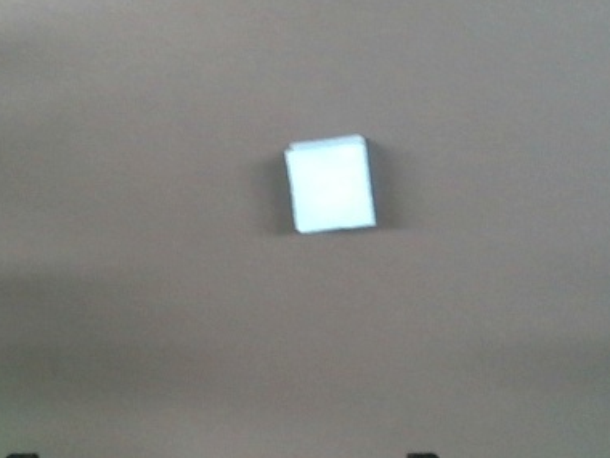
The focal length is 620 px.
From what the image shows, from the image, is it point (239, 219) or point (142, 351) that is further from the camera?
point (142, 351)

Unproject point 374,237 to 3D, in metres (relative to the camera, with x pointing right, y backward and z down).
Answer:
(0.059, -0.541, 0.007)

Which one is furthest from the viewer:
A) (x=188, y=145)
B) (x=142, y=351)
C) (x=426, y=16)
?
(x=142, y=351)

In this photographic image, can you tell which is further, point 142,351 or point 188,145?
point 142,351

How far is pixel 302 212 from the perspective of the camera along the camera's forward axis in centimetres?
48.9

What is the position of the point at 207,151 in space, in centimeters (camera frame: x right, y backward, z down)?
(-8.3, -52.8, -6.5)

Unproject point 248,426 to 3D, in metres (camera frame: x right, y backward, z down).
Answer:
(-0.056, -0.594, 0.192)

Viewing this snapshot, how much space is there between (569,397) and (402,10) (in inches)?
14.45

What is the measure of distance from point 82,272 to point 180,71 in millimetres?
205

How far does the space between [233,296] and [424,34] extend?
0.271m

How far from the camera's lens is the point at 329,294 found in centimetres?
55.6

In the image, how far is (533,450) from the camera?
0.585 meters

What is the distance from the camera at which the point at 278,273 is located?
1.816 feet

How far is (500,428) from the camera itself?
581 millimetres

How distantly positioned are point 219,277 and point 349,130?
0.172m

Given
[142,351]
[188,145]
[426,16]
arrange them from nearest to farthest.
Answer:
[426,16]
[188,145]
[142,351]

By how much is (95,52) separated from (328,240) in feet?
0.827

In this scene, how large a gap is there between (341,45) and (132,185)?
8.35 inches

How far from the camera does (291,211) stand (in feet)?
1.766

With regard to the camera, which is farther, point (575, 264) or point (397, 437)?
point (397, 437)

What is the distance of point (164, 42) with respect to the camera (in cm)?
50.7

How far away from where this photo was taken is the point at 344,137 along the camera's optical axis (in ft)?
1.701

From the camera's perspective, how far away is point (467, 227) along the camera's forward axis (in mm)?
535
